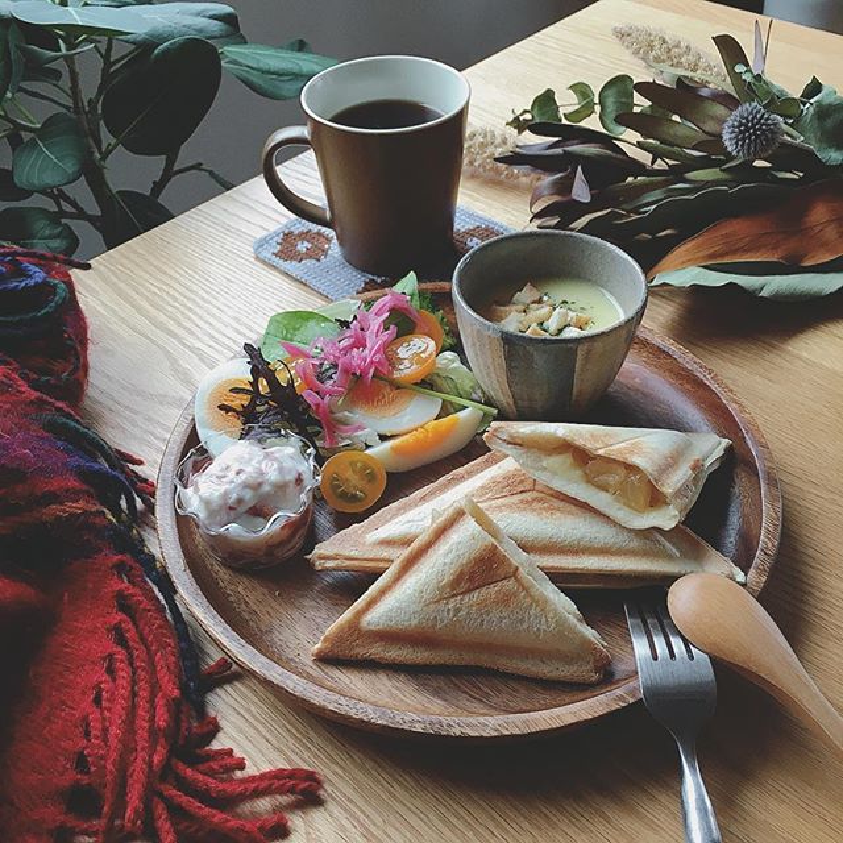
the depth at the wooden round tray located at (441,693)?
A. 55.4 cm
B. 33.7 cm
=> A
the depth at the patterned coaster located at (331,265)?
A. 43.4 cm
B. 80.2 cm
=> B
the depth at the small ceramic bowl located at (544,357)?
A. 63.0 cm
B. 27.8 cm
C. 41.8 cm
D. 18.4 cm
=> A
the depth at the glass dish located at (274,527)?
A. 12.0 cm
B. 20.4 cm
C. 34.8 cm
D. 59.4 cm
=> D
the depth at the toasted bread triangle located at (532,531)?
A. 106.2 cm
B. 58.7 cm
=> B
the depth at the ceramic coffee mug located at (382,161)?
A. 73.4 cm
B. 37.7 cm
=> A
